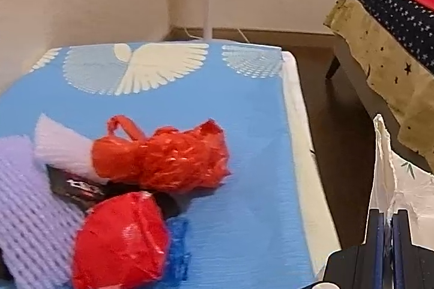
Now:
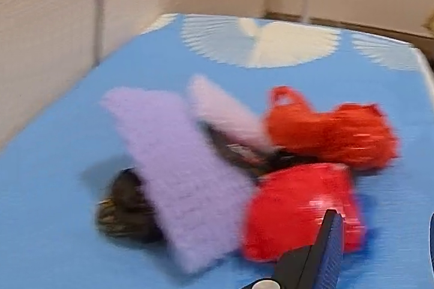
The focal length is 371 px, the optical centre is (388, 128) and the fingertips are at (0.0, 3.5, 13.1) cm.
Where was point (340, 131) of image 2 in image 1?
[149, 157]
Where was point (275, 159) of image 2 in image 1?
[110, 190]
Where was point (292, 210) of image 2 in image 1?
[104, 242]
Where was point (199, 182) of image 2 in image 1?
[33, 221]
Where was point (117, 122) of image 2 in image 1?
out of view
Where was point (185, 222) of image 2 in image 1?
[23, 260]
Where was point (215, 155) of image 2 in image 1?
[50, 193]
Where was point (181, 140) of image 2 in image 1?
[23, 183]
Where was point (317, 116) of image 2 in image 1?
[131, 144]
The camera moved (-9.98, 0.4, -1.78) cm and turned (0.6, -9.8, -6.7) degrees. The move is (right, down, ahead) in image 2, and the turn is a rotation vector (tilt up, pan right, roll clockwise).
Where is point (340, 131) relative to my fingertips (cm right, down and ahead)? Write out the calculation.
Match in image 1: (149, 157)
Lens distortion: too large to triangulate
Depth ≈ 27.6 cm
Right of the camera = (x - centre x) × depth / focal length = (340 - 388) × 27.6 / 371 = -3.6 cm
Down from the camera = (y - centre y) × depth / focal length = (131 - 128) × 27.6 / 371 = 0.2 cm
From the fingertips = (right, down, depth) - fingertips = (-3.6, 0.2, 27.6) - (0.0, 3.5, 13.1) = (-3.6, -3.3, 14.5) cm
If I closed now, would that point be between the fingertips? no
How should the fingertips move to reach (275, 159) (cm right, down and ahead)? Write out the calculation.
Match in image 1: (110, 190)
Lens distortion: too large to triangulate
Depth ≈ 29.5 cm
Right of the camera ≈ -9.3 cm
Down from the camera ≈ 2.5 cm
From the fingertips = (right, down, depth) - fingertips = (-9.3, 2.5, 29.5) - (0.0, 3.5, 13.1) = (-9.3, -1.0, 16.4) cm
If I closed now, would that point be between the fingertips? no
